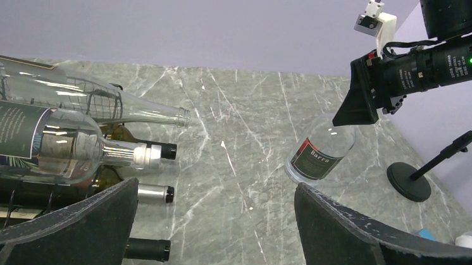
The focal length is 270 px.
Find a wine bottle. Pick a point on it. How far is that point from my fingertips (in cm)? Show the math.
Where the fingertips would meet: at (215, 185), depth ≈ 14.9 cm
Wine bottle: at (27, 142), depth ≈ 28.8 cm
Ahead = object depth − fingertip depth = 28.8 − 14.9 = 13.9 cm
Right of the fingertips ≈ -20.6 cm
Down from the fingertips ≈ -2.9 cm
Straight-line distance = √(ahead² + right² + down²) = √(13.9² + (-20.6)² + (-2.9)²) = 25.0 cm
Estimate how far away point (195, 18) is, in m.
0.669
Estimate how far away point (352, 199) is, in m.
0.621
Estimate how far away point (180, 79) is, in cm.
72.3
